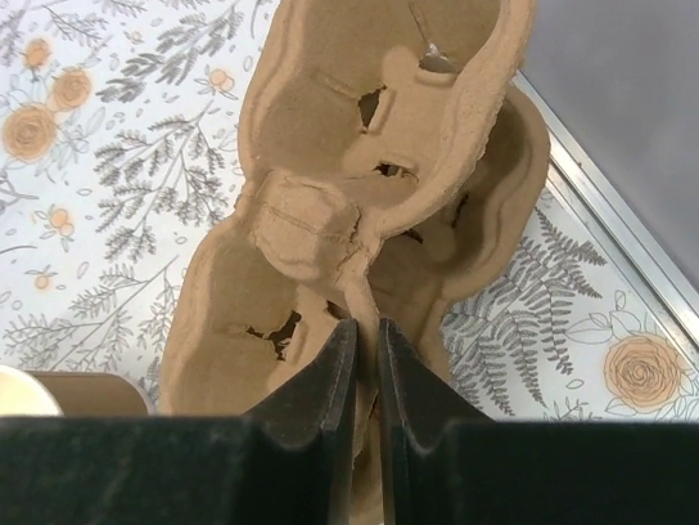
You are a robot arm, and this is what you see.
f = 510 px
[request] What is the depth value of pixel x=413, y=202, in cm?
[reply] 14.3
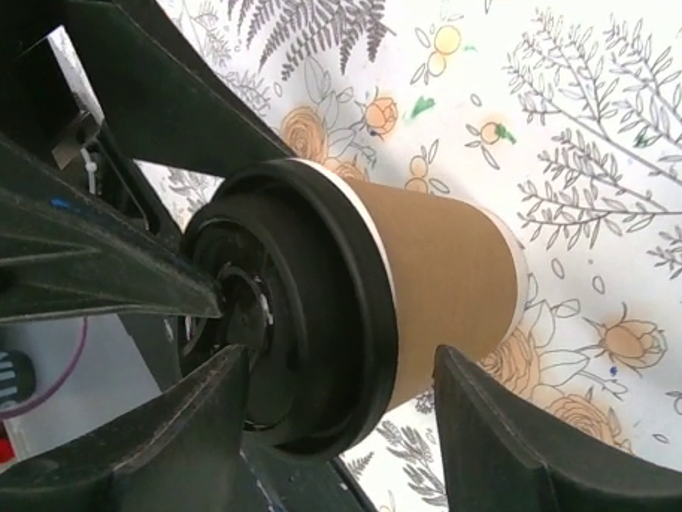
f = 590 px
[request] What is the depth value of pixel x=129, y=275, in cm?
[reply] 16.2
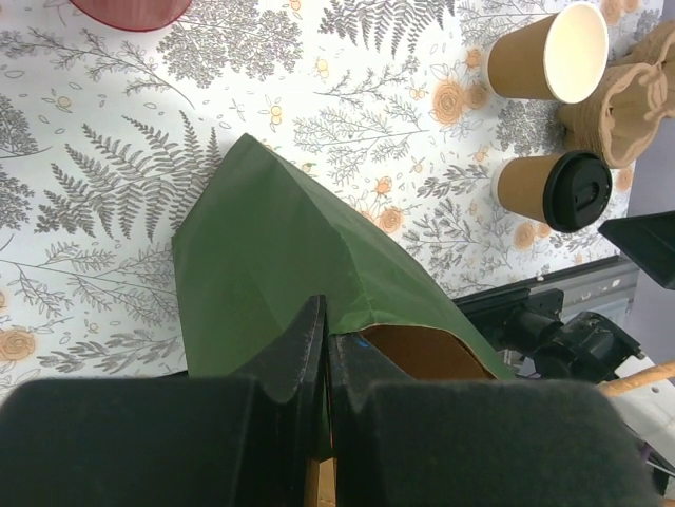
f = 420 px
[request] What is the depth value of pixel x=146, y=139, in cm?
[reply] 33.1
